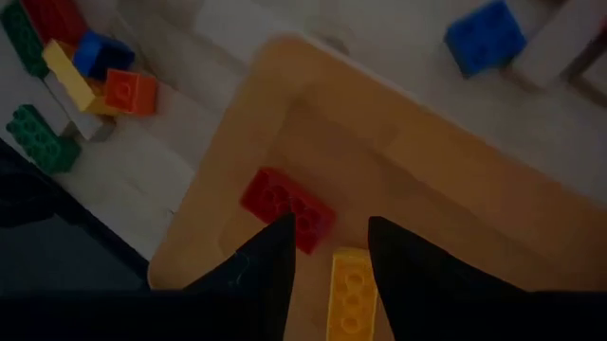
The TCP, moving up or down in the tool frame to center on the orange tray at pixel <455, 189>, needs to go 3 cm down.
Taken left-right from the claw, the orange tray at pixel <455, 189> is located 9 cm to the right.
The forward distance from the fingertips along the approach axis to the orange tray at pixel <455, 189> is 10 cm.
